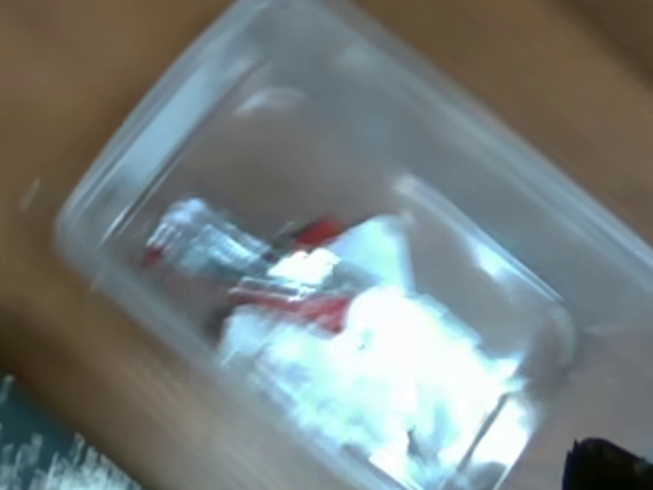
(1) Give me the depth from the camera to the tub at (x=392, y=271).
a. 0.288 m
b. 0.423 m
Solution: b
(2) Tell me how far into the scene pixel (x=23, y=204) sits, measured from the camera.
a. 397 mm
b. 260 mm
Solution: a
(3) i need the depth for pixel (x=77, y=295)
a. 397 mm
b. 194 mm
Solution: a
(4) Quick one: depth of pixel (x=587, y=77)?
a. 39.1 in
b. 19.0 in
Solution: b
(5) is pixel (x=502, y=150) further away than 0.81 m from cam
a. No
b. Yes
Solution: a
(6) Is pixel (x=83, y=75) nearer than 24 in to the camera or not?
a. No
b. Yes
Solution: b
